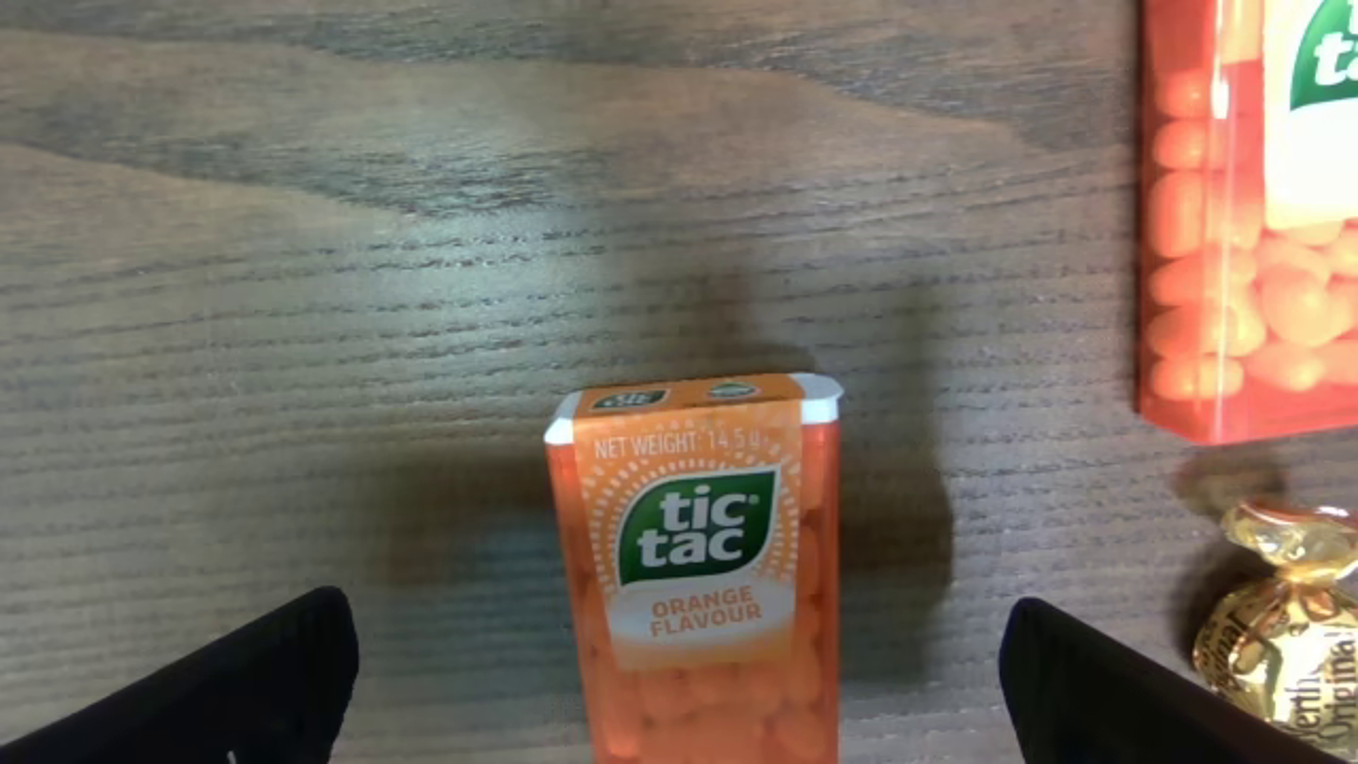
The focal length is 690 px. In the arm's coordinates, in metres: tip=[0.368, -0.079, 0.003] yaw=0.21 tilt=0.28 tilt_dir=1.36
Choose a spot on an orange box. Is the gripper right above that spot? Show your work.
Orange box: at (694, 463)
Spot straight below the gripper: (666, 638)
Gap right in the picture ≈ 0.004 m
Gap up in the picture ≈ 0.027 m
Picture right, in the arm's axes = (cos(yaw), sin(yaw)) = (cos(0.21), sin(0.21)) = (0.978, 0.208)
Picture up, in the arm's axes = (-sin(yaw), cos(yaw)) = (-0.208, 0.978)
Move = gap right × picture right + gap up × picture up = 0.004 × (0.978, 0.208) + 0.027 × (-0.208, 0.978) = (-0.002, 0.027) m
New position = tip + move = (0.368, -0.079) + (-0.002, 0.027) = (0.366, -0.052) m
Length of the move = √((-0.002)² + 0.027²) = 0.027 m
Lined up (within 0.02 m)? 0.027 ≥ 0.02, so no
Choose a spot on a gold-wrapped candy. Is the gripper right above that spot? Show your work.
Gold-wrapped candy: at (1276, 648)
Spot straight below the gripper: (666, 638)
Gap right in the picture ≈ 0.092 m
Gap up in the picture ≈ -0.005 m
Picture right, in the arm's axes = (cos(yaw), sin(yaw)) = (cos(0.21), sin(0.21)) = (0.978, 0.208)
Picture up, in the arm's axes = (-sin(yaw), cos(yaw)) = (-0.208, 0.978)
Move = gap right × picture right + gap up × picture up = 0.092 × (0.978, 0.208) + (-0.005) × (-0.208, 0.978) = (0.091, 0.014) m
New position = tip + move = (0.368, -0.079) + (0.091, 0.014) = (0.459, -0.065) m
Length of the move = √(0.091² + 0.014²) = 0.092 m
Lined up (within 0.02 m)? 0.092 ≥ 0.02, so no
